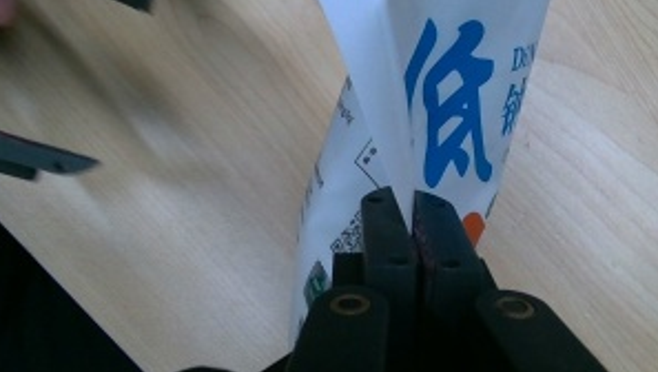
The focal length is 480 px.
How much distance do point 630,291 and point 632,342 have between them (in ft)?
0.09

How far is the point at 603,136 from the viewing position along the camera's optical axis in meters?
0.23

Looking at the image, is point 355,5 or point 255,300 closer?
point 355,5

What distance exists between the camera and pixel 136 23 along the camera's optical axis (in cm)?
24.0

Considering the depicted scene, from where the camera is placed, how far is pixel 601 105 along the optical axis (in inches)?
9.00

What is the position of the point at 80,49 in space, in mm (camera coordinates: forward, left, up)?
(241, 118, 65)

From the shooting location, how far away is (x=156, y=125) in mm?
239

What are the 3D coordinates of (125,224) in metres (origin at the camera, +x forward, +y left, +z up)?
(0.240, 0.098, -0.019)

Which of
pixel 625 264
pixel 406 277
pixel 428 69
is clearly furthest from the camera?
pixel 625 264

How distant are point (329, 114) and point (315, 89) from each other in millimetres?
13

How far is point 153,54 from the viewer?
0.24m

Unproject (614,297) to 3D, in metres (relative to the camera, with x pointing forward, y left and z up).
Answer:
(0.227, -0.142, -0.056)

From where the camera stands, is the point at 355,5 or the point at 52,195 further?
the point at 52,195

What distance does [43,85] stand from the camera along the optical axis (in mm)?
242

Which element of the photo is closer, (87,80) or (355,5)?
(355,5)

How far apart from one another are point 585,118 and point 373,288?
198 mm

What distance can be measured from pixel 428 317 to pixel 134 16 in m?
0.22

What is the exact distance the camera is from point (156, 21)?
0.24m

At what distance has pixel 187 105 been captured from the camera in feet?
0.78

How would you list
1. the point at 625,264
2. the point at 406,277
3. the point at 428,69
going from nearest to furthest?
the point at 406,277 < the point at 428,69 < the point at 625,264

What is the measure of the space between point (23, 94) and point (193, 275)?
11.9 cm

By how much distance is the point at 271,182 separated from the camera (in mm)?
236

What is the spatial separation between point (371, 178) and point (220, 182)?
4.98 inches
